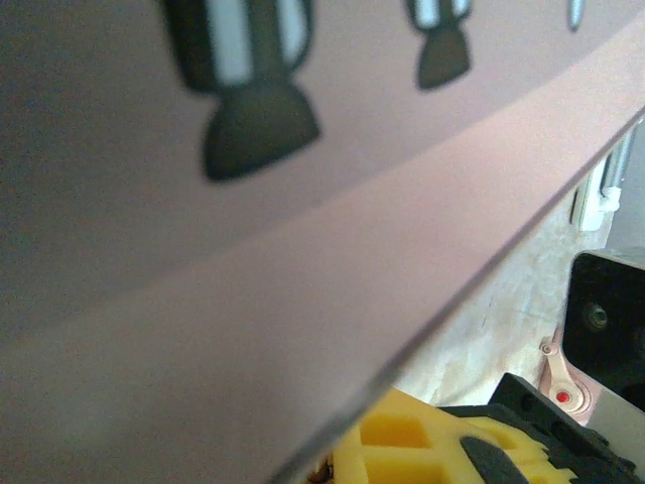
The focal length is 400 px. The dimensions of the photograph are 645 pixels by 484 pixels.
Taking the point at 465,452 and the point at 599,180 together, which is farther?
the point at 599,180

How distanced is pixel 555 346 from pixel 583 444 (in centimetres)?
29.3

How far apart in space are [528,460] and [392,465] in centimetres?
7.7

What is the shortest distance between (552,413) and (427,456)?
0.112 metres

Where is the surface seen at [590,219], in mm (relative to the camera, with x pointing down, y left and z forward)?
(-23, -243, 348)

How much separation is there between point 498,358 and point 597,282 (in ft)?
0.610

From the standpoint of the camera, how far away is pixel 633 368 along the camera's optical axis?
0.400 ft

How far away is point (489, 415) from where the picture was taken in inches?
5.30

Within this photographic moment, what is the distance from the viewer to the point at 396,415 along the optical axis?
0.233 ft

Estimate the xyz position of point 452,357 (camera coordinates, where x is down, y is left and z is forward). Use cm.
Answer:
(6.8, -8.3, 24.1)

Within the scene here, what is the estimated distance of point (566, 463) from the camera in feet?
0.374

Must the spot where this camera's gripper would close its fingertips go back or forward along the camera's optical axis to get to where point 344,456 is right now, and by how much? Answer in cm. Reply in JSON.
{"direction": "back", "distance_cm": 3.6}

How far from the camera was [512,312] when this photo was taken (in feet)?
0.976

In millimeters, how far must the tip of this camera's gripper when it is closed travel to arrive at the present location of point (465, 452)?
41

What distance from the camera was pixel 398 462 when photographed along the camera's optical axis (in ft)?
0.192

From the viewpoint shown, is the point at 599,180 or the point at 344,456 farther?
the point at 599,180

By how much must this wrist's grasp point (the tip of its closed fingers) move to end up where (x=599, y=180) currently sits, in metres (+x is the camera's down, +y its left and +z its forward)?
(-0.090, -0.245, 0.246)

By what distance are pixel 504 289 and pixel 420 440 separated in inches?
9.49

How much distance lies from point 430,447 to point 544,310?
1.157 feet

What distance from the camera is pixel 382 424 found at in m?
0.071

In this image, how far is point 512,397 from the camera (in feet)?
0.518

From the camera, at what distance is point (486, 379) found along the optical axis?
0.289m

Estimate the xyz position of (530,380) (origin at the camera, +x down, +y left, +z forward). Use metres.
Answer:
(0.128, -0.203, 0.372)
